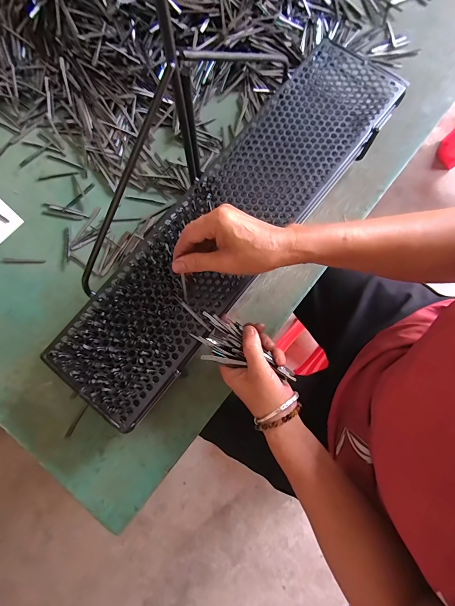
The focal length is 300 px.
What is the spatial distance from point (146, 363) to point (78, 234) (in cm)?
25.3

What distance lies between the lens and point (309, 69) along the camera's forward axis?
46.0 centimetres

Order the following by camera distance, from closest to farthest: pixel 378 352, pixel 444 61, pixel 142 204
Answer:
1. pixel 378 352
2. pixel 142 204
3. pixel 444 61

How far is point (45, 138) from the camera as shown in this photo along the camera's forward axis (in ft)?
1.680

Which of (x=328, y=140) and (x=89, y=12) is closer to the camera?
(x=328, y=140)

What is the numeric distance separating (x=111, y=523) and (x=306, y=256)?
41.1cm

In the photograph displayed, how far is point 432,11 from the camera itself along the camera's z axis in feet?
1.876

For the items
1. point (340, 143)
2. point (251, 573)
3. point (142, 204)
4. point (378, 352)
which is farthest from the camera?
point (251, 573)

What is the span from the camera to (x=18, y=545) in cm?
88.8

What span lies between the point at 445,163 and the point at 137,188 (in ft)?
4.168

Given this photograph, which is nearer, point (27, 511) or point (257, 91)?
point (257, 91)

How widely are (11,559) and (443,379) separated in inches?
48.98

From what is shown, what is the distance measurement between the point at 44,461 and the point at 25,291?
249 millimetres

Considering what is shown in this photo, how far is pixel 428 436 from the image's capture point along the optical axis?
243 mm

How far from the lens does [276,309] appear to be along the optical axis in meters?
0.452

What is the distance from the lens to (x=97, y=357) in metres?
0.359

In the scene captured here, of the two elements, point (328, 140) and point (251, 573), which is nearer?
point (328, 140)

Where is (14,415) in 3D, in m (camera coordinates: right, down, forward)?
(-0.298, 0.157, 0.412)

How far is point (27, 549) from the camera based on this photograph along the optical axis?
89.0 centimetres

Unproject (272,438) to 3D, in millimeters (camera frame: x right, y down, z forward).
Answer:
(49, 150, 334)

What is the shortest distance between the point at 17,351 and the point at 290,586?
3.432ft

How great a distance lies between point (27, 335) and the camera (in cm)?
44.5

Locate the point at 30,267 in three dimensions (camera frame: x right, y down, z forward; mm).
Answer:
(-305, -54, 464)
